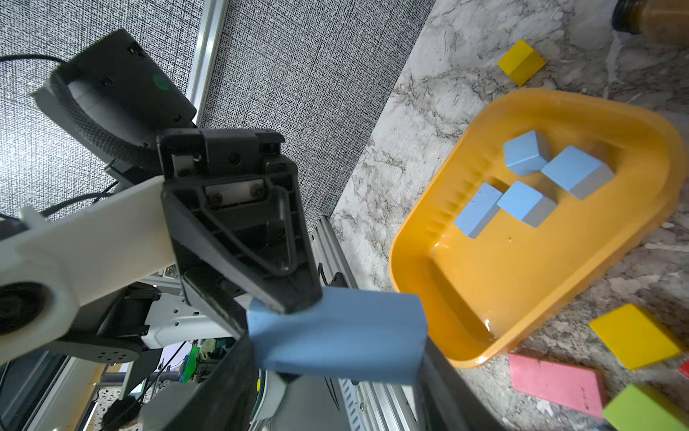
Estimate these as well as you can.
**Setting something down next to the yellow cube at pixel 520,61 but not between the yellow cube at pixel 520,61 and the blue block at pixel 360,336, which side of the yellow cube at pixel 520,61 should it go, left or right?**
right

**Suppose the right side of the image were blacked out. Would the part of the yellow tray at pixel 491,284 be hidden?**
yes

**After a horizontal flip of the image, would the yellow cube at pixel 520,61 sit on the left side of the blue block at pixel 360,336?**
yes

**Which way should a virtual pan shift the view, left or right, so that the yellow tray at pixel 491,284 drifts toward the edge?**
left

